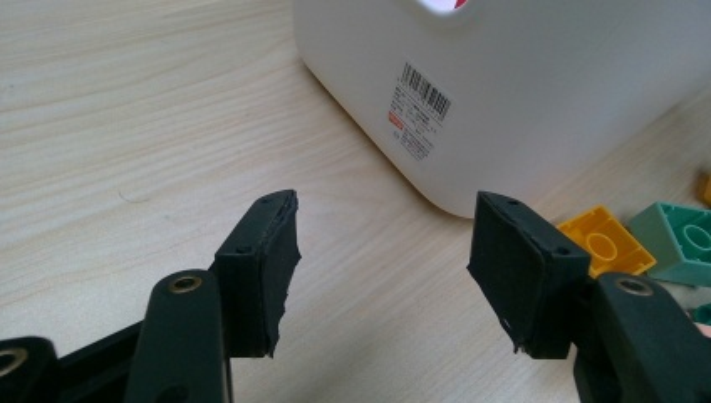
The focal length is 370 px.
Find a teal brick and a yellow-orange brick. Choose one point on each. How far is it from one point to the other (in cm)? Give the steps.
Teal brick: at (683, 240), depth ≈ 16.4 cm
Yellow-orange brick: at (601, 244), depth ≈ 15.5 cm
Gap in the image plane ≈ 4.3 cm
Depth gap = 16.4 − 15.5 = 0.9 cm
Distance = √(gap in the image plane² + depth gap²) = √(4.3² + 0.9²) = 4.4 cm
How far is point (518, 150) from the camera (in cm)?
12.5
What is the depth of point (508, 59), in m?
0.104
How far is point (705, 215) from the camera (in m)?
0.171
